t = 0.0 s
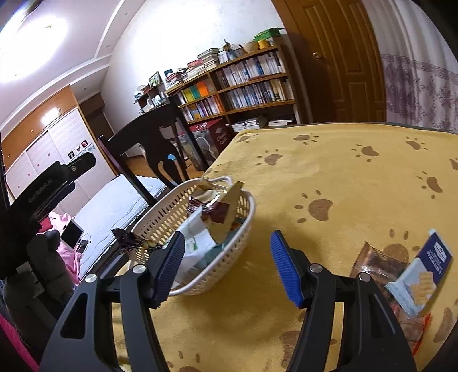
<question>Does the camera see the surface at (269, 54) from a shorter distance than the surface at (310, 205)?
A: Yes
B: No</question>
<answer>B: No</answer>
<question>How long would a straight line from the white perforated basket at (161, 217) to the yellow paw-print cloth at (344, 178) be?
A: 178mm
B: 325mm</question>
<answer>B: 325mm</answer>
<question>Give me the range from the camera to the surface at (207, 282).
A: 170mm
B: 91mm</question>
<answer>A: 170mm</answer>
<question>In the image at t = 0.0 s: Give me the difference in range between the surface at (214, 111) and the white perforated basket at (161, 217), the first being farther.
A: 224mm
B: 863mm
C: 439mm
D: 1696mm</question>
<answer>D: 1696mm</answer>
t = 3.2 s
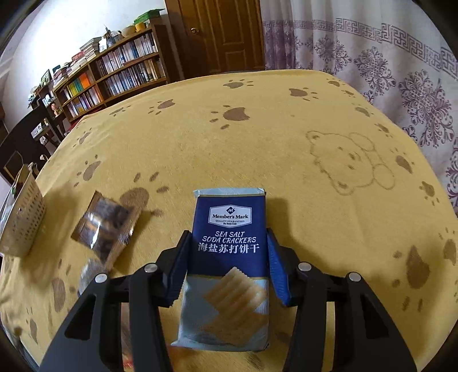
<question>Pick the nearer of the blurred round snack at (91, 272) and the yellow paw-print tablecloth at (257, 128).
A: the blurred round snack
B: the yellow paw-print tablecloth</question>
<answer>A: the blurred round snack</answer>
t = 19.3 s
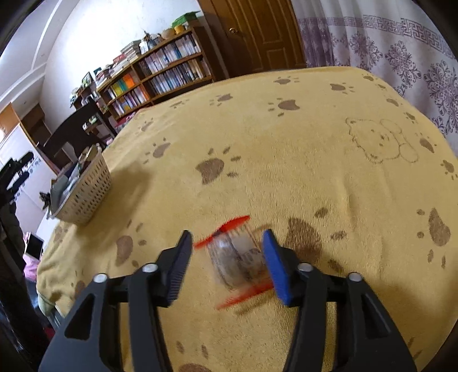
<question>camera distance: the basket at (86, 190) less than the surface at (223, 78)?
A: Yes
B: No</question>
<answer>A: Yes</answer>
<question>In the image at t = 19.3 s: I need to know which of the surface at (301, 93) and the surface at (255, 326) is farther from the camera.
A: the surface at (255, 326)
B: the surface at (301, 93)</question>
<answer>B: the surface at (301, 93)</answer>
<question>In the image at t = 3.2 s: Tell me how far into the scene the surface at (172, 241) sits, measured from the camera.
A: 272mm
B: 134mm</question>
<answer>B: 134mm</answer>
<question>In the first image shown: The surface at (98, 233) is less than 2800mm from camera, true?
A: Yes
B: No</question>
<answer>A: Yes</answer>
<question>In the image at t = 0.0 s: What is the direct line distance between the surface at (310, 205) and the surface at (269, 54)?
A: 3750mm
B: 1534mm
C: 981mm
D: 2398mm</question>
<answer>B: 1534mm</answer>
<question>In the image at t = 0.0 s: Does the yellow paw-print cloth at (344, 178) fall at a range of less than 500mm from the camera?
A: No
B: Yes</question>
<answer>B: Yes</answer>
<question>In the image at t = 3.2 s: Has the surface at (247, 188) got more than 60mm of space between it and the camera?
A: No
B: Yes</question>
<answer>B: Yes</answer>
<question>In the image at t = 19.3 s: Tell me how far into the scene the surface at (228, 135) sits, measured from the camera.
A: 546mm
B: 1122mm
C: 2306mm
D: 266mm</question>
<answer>D: 266mm</answer>
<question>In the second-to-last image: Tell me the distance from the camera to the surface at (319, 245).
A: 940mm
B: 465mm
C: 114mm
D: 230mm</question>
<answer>C: 114mm</answer>
